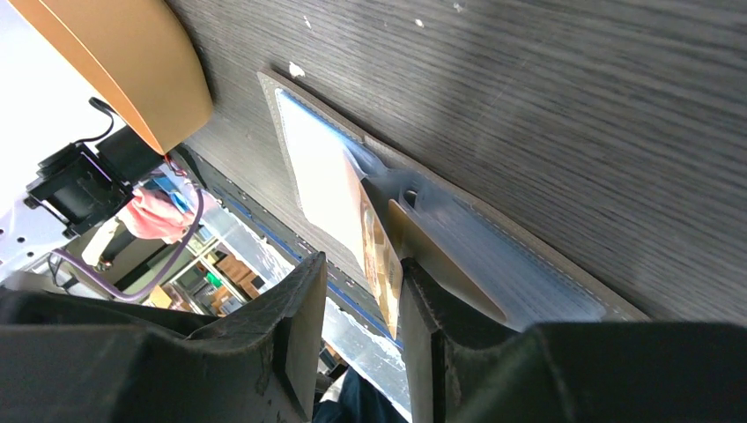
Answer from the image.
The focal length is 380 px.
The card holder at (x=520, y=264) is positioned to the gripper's right.
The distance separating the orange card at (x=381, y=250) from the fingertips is 1 centimetre.
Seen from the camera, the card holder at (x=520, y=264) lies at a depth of 11 centimetres.
